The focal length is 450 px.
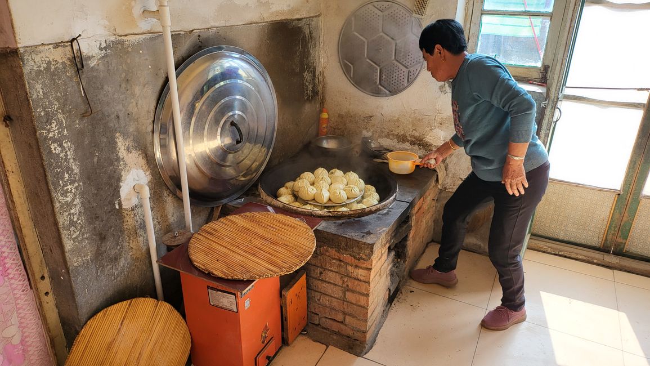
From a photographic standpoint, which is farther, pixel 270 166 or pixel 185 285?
pixel 270 166

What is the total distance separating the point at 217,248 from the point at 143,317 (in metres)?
0.58

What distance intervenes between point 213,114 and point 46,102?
2.98ft

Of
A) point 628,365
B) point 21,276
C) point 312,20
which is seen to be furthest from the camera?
point 312,20

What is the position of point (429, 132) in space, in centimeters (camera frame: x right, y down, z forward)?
(86, -41, 367)

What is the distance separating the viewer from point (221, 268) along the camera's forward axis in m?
2.12

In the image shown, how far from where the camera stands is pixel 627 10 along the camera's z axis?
3.18 m

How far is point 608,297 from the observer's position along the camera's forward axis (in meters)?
3.37

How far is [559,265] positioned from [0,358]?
3.83m

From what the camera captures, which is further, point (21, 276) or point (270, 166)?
point (270, 166)

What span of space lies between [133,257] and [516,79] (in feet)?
9.70

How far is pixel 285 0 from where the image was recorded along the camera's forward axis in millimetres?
3223

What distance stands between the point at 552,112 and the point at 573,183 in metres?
0.78

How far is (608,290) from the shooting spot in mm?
3447

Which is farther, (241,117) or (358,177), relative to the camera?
(358,177)

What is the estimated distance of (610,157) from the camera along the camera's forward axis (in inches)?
141

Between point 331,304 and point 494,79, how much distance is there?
5.40ft

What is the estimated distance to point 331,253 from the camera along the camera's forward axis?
8.75 feet

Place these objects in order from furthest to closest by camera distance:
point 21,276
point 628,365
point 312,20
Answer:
point 312,20 > point 628,365 > point 21,276

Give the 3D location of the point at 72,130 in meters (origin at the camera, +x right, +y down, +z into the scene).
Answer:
(-1.12, -0.23, 1.98)

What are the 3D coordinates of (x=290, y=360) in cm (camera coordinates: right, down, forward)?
(-21, 108, 273)

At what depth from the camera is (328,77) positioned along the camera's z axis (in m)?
3.90

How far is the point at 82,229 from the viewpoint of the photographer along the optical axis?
212cm
